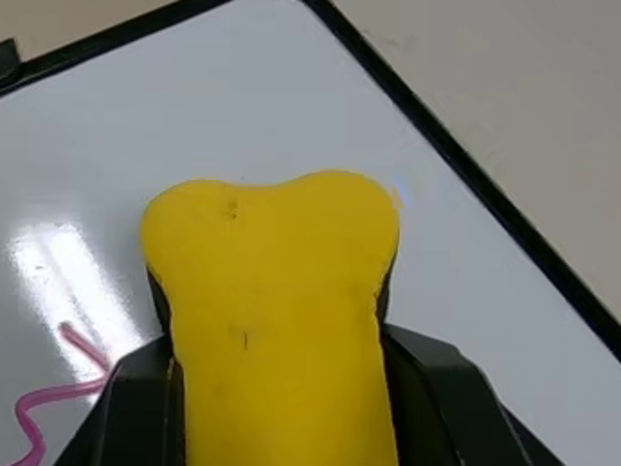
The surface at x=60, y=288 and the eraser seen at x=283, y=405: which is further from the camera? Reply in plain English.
Of the surface at x=60, y=288 and the eraser seen at x=283, y=405, the one with the larger depth is the surface at x=60, y=288.

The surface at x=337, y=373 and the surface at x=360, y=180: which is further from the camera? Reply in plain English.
Of the surface at x=337, y=373 and the surface at x=360, y=180, the one with the larger depth is the surface at x=360, y=180.

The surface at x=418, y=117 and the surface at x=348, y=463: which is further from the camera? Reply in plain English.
Of the surface at x=418, y=117 and the surface at x=348, y=463, the one with the larger depth is the surface at x=418, y=117.

